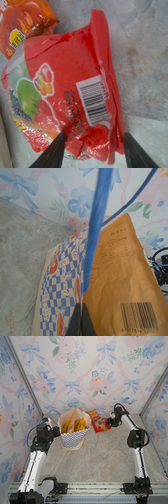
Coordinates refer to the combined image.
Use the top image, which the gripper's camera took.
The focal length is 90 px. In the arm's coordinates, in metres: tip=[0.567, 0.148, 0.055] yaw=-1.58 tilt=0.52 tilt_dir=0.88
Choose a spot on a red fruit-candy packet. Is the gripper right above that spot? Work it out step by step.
Red fruit-candy packet: pixel (69, 87)
Going straight down, the gripper lands at: (96, 137)
Gap right in the picture ≈ -0.015 m
Gap up in the picture ≈ 0.050 m
Picture right, in the arm's axes = (cos(yaw), sin(yaw)) = (cos(-1.58), sin(-1.58)) = (-0.009, -1.000)
Picture up, in the arm's axes = (-sin(yaw), cos(yaw)) = (1.000, -0.009)
Move = gap right · picture right + gap up · picture up = -0.015 · (-0.009, -1.000) + 0.050 · (1.000, -0.009) = (0.050, 0.015) m
Goal = tip + move = (0.567, 0.148) + (0.050, 0.015) = (0.617, 0.163) m
Distance to move = √(0.050² + 0.015²) = 0.052 m
Lined up (within 0.02 m)? 0.052 ≥ 0.02, so no
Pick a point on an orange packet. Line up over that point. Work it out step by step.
Orange packet: pixel (10, 19)
Going straight down, the gripper lands at: (96, 137)
Gap right in the picture ≈ -0.114 m
Gap up in the picture ≈ 0.121 m
Picture right, in the arm's axes = (cos(yaw), sin(yaw)) = (cos(-1.58), sin(-1.58)) = (-0.009, -1.000)
Picture up, in the arm's axes = (-sin(yaw), cos(yaw)) = (1.000, -0.009)
Move = gap right · picture right + gap up · picture up = -0.114 · (-0.009, -1.000) + 0.121 · (1.000, -0.009) = (0.122, 0.113) m
Goal = tip + move = (0.567, 0.148) + (0.122, 0.113) = (0.689, 0.261) m
Distance to move = √(0.122² + 0.113²) = 0.166 m
Lined up to begin with (within 0.02 m)? 0.166 ≥ 0.02, so no
